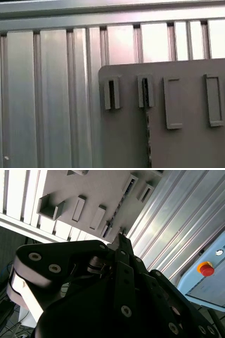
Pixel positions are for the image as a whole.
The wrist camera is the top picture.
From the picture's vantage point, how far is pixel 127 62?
344mm

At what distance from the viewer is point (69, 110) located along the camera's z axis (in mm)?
349

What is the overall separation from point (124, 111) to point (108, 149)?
1.82 inches

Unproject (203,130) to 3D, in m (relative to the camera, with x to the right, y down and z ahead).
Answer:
(0.102, 0.052, 0.327)

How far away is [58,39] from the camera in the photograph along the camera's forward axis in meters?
0.354

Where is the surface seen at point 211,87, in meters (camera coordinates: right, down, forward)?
(0.109, 0.004, 0.320)

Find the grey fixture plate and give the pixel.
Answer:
[200,152]

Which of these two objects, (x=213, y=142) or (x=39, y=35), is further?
(x=39, y=35)

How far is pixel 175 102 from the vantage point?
0.323m

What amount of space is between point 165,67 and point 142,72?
27 mm

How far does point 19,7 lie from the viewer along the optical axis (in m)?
0.356

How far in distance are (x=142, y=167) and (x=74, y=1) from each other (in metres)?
0.208

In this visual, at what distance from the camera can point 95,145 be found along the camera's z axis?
13.53 inches

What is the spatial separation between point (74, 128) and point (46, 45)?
0.102 metres

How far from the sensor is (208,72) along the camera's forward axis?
0.328m

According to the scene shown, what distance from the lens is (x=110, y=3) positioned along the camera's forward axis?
1.140 feet

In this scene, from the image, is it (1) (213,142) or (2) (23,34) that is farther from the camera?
(2) (23,34)

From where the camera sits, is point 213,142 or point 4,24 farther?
point 4,24
